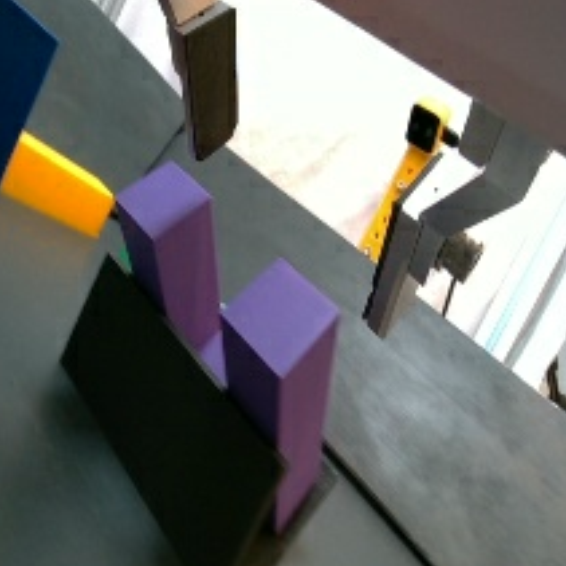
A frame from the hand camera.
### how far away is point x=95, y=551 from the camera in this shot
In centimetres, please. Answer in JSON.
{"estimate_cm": 13.3}

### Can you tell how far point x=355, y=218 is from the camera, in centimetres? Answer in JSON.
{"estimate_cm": 64.4}

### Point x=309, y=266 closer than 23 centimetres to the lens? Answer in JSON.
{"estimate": false}

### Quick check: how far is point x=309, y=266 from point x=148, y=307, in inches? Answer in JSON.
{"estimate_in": 13.3}

